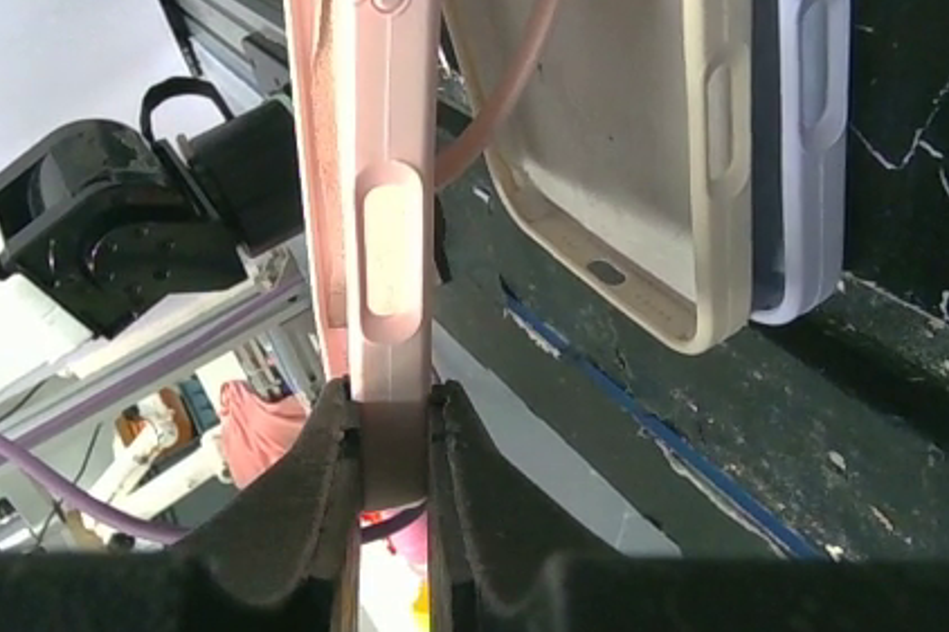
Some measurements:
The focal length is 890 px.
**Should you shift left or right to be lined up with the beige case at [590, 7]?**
Right

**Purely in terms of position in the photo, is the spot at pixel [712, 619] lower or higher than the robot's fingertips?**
Lower

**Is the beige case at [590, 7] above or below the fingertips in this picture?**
Above

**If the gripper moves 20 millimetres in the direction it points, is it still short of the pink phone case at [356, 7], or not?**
No

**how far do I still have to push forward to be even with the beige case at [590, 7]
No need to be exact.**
6 centimetres

